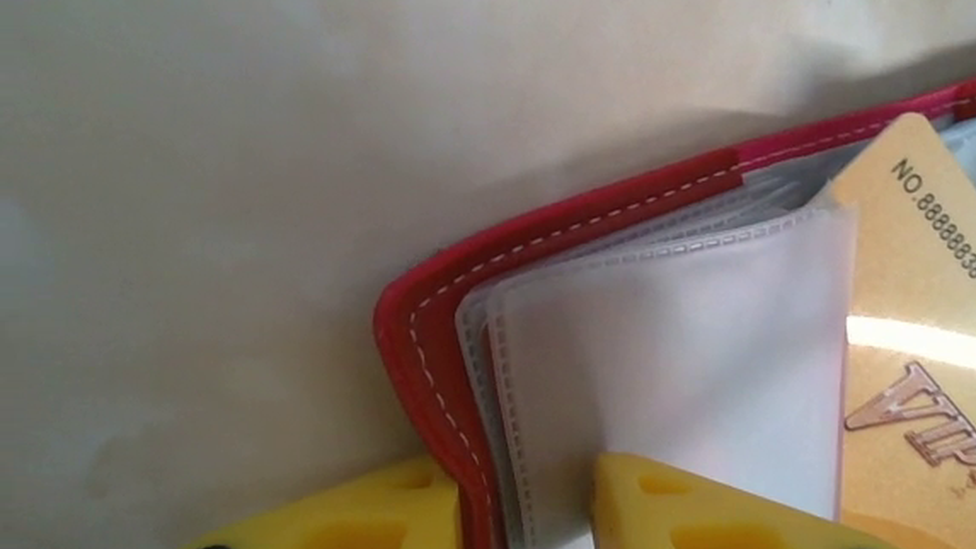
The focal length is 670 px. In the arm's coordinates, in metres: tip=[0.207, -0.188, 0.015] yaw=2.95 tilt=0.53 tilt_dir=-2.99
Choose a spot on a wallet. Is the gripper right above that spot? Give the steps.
Wallet: pixel (610, 319)
Going straight down, the gripper lands at: (539, 480)
Gap right in the picture ≈ 0.009 m
Gap up in the picture ≈ 0.024 m
Picture right, in the arm's axes = (cos(yaw), sin(yaw)) = (cos(2.95), sin(2.95)) = (-0.982, 0.190)
Picture up, in the arm's axes = (-sin(yaw), cos(yaw)) = (-0.190, -0.982)
Move = gap right · picture right + gap up · picture up = 0.009 · (-0.982, 0.190) + 0.024 · (-0.190, -0.982) = (-0.013, -0.022) m
Target = tip + move = (0.207, -0.188) + (-0.013, -0.022) = (0.194, -0.210) m
Length of the move = √((-0.013)² + (-0.022)²) = 0.026 m
Lined up (within 0.02 m)? 0.026 ≥ 0.02, so no
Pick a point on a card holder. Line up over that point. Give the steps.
Card holder: pixel (418, 306)
Going straight down, the gripper lands at: (539, 480)
Gap right in the picture ≈ -0.016 m
Gap up in the picture ≈ 0.029 m
Picture right, in the arm's axes = (cos(yaw), sin(yaw)) = (cos(2.95), sin(2.95)) = (-0.982, 0.190)
Picture up, in the arm's axes = (-sin(yaw), cos(yaw)) = (-0.190, -0.982)
Move = gap right · picture right + gap up · picture up = -0.016 · (-0.982, 0.190) + 0.029 · (-0.190, -0.982) = (0.010, -0.032) m
Target = tip + move = (0.207, -0.188) + (0.010, -0.032) = (0.217, -0.220) m
Length of the move = √(0.010² + (-0.032)²) = 0.034 m
Lined up before moving (within 0.02 m)? 0.034 ≥ 0.02, so no
